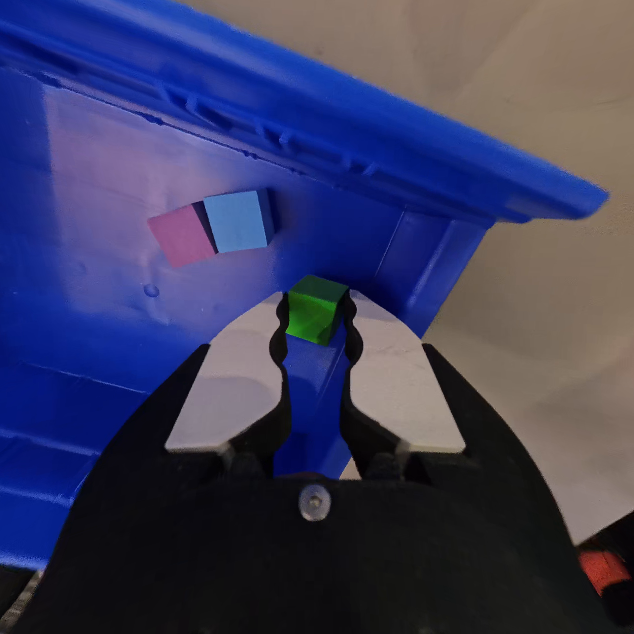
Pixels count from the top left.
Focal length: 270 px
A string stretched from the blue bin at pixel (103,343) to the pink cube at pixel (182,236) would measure 12 centimeters.
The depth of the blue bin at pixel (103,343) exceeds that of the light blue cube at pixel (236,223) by 6 centimeters.
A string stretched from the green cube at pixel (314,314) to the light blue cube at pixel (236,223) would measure 6 centimeters.
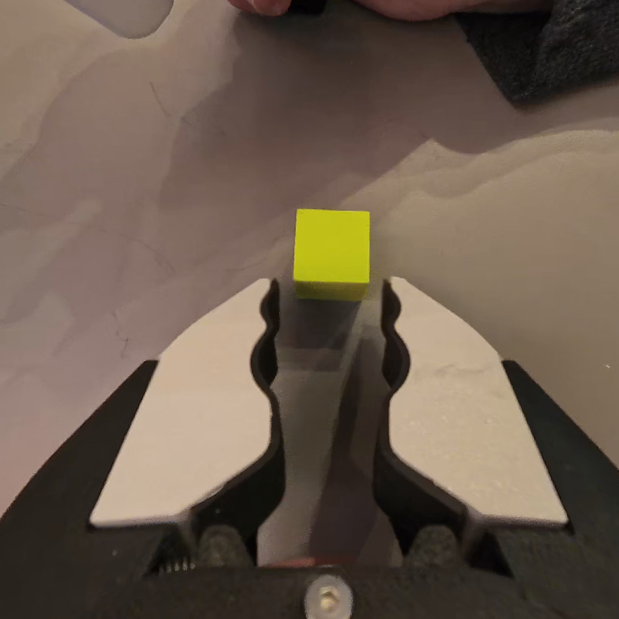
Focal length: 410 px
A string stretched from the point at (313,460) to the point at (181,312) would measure 7 centimeters.
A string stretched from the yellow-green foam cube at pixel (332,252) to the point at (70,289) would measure 10 centimeters.
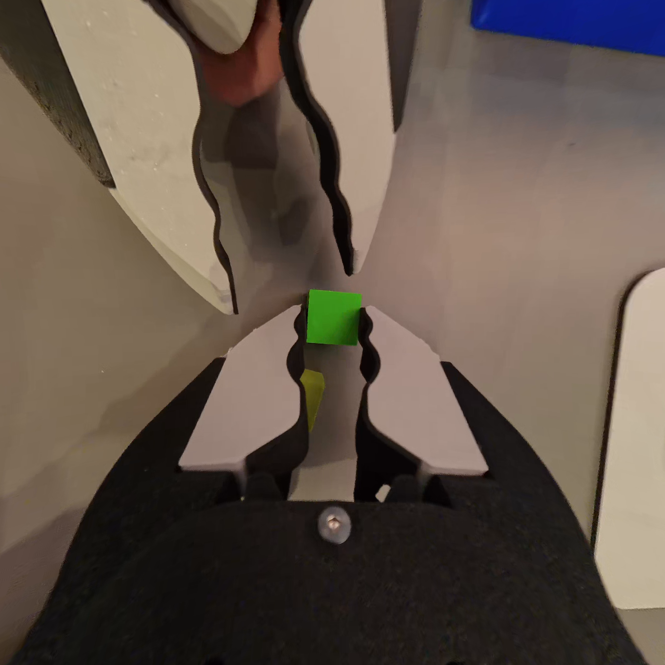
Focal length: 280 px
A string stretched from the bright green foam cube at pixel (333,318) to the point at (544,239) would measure 14 centimeters.
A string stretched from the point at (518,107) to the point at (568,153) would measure 4 centimeters.
